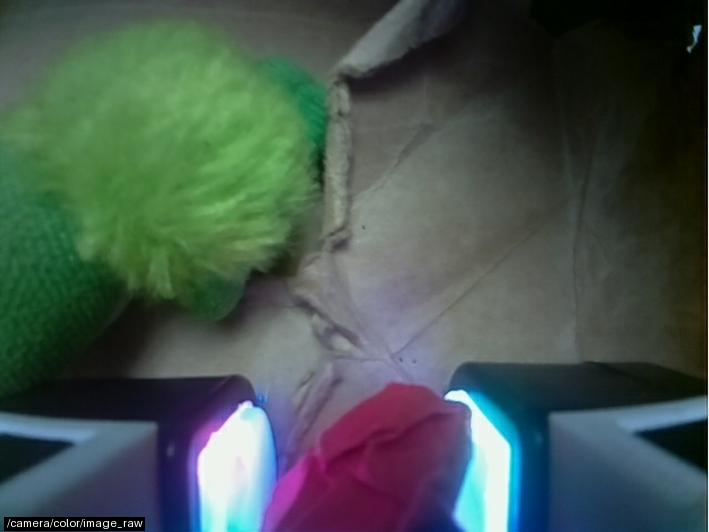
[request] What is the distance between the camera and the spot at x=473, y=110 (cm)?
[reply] About 7.7 cm.
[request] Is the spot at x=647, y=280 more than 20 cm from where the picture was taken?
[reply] no
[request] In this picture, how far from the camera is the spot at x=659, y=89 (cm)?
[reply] 6.9 cm, roughly.
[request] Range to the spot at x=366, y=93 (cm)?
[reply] I'd estimate 6.6 cm.
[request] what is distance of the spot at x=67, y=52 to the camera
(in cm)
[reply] Maybe 7.7 cm.
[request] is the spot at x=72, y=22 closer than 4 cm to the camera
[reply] no
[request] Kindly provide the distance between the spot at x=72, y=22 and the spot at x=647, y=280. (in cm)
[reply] 14.4 cm or so.
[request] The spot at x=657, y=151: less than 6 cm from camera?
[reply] no
